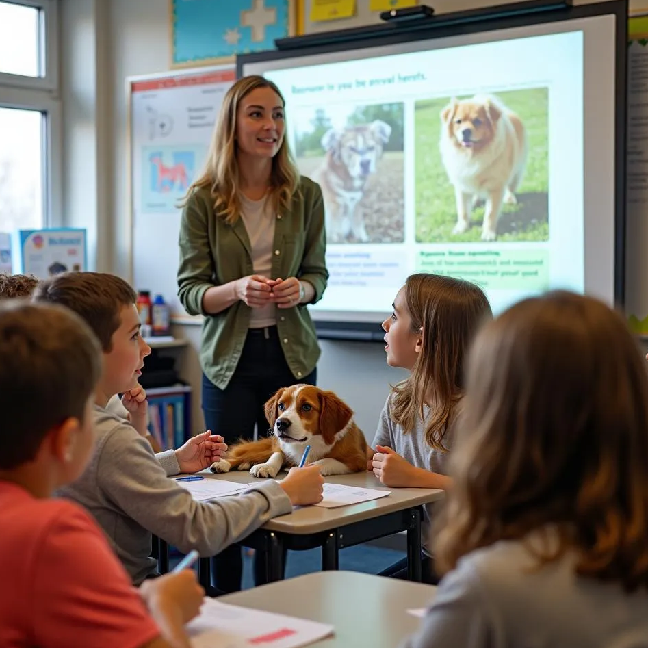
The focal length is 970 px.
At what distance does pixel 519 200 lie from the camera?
12.1 feet

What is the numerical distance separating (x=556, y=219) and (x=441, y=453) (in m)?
1.53

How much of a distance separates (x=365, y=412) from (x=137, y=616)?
3.23 meters

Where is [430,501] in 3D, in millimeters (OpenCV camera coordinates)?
(237, 397, 2185)

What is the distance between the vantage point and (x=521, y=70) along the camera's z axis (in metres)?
3.65

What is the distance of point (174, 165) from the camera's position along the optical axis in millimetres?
4851

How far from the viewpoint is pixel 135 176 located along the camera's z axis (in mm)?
4987

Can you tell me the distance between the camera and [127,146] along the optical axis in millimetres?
5004

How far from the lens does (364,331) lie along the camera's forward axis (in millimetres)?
4119

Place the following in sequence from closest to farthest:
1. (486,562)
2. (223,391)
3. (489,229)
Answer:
(486,562)
(223,391)
(489,229)

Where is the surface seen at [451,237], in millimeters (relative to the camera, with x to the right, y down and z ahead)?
(512, -345, 3896)

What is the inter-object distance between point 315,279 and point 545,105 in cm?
114

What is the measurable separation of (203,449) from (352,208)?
1.99 m

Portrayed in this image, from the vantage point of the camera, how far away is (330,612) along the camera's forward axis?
1.38 m

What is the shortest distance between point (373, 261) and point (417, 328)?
1679 mm

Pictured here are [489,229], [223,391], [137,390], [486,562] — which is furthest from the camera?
[489,229]

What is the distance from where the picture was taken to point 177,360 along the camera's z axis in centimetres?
491

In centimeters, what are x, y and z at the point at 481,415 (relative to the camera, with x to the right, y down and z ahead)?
(16, 9, 101)

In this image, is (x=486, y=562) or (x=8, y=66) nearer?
(x=486, y=562)

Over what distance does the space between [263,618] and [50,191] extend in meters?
4.13

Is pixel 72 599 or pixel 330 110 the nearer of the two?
pixel 72 599

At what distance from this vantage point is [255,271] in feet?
10.6

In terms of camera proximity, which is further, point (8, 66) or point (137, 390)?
point (8, 66)
